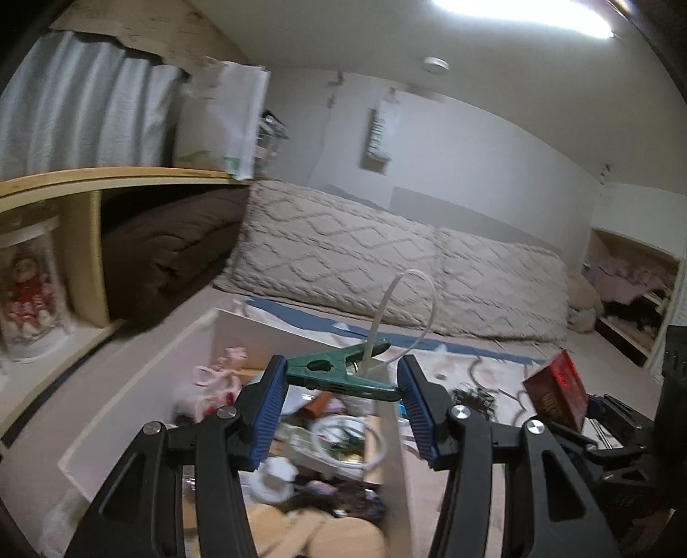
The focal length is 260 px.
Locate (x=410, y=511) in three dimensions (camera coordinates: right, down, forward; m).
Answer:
(0.055, 0.171, 0.150)

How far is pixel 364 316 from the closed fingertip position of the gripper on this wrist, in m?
0.616

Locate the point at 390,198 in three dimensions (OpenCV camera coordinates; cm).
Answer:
(24.1, -46.6, 119.9)

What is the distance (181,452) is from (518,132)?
5.400ft

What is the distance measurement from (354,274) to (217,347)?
46.5 cm

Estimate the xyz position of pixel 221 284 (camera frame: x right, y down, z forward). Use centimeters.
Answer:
(-32.4, -2.7, 67.1)

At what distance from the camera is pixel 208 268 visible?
0.614 metres

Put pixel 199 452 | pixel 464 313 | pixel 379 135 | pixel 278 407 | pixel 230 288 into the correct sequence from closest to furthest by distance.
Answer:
pixel 199 452, pixel 278 407, pixel 230 288, pixel 464 313, pixel 379 135

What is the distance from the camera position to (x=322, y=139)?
111.2 cm

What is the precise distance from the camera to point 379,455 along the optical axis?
0.249 metres

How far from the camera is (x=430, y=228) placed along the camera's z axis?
0.901 m

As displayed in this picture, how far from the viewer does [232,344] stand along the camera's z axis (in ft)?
1.177

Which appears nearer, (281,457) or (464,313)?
(281,457)

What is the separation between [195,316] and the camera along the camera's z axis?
517 millimetres

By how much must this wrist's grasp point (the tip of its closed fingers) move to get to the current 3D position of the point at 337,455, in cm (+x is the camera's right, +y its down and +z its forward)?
(-0.3, 13.5, 11.2)

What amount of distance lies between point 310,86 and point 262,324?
4.104ft

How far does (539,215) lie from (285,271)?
4.640ft

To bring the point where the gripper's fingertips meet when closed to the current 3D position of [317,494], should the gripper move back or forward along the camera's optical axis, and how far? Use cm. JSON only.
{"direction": "forward", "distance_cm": 4.5}

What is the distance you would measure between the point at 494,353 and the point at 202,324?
67.4cm

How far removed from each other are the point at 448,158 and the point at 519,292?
0.727 meters

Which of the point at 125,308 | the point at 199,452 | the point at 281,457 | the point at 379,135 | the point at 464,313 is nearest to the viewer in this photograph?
the point at 199,452

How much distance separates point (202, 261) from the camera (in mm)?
552

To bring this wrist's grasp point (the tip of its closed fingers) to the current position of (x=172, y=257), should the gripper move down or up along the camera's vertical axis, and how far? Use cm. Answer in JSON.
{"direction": "up", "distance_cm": 10.6}

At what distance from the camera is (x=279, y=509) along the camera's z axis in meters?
0.181

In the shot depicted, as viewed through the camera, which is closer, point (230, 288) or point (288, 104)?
point (230, 288)

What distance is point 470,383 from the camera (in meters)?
0.500
